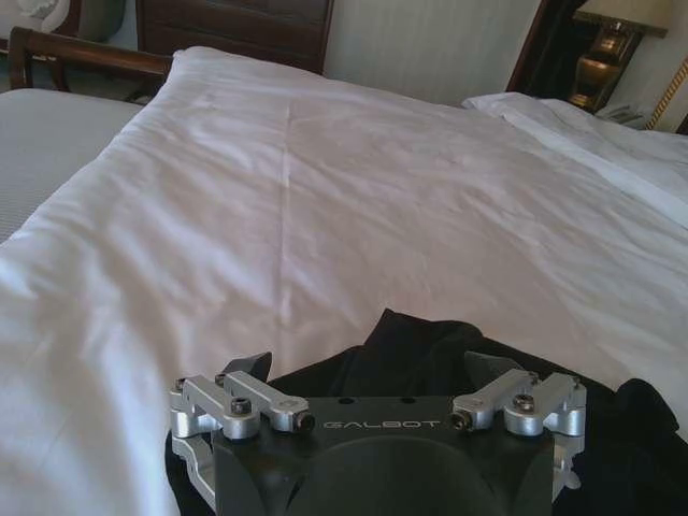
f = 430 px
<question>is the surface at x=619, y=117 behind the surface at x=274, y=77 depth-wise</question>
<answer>yes</answer>
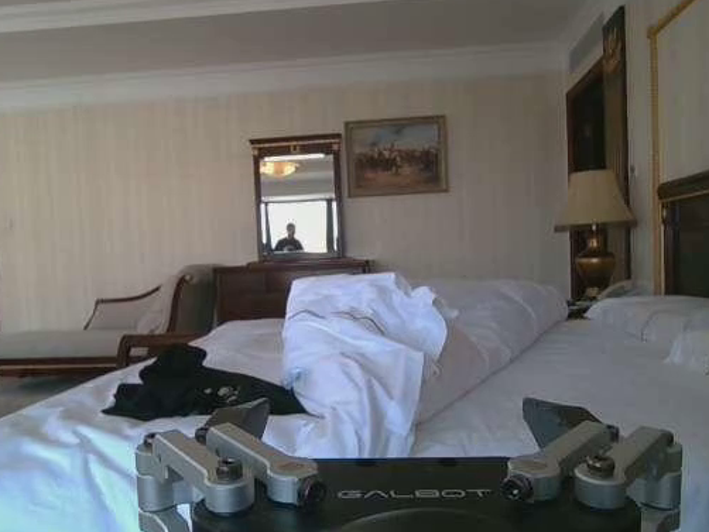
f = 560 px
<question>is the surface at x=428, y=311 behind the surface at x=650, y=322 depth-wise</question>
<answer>no</answer>
